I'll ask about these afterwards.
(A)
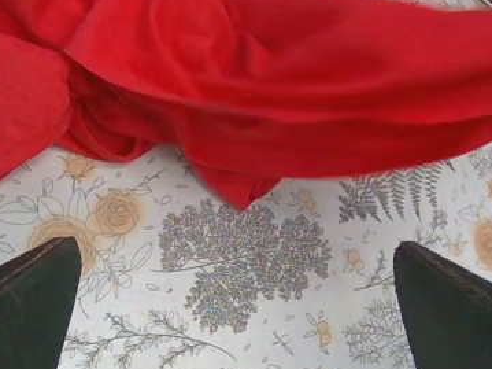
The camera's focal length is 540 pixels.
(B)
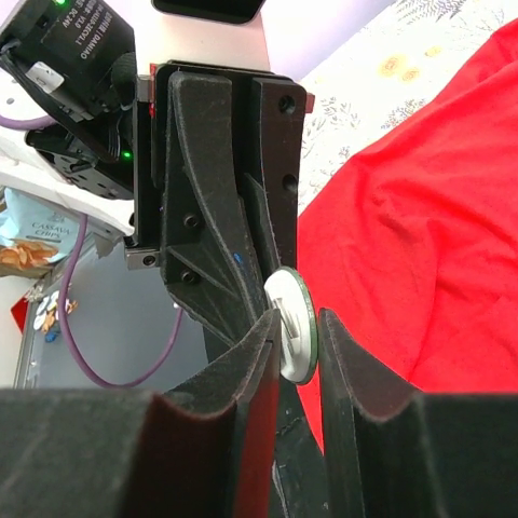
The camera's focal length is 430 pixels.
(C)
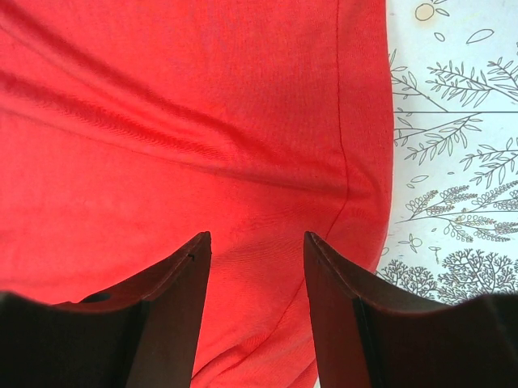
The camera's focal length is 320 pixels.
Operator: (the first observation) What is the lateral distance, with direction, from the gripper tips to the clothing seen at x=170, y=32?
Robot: Left by 0.040 meters.
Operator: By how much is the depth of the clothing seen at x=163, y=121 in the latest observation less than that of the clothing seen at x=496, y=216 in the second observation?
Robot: 0.147 meters.
